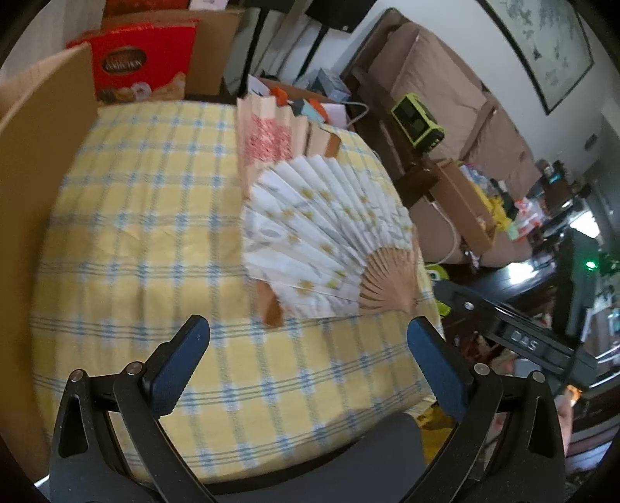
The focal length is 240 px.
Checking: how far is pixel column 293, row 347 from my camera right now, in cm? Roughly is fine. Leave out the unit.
17
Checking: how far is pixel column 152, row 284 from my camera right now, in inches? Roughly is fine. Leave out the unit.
6
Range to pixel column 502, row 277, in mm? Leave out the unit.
1638
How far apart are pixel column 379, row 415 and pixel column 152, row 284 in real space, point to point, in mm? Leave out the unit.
216
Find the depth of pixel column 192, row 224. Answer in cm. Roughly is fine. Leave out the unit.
18
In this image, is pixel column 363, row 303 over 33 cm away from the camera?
No.
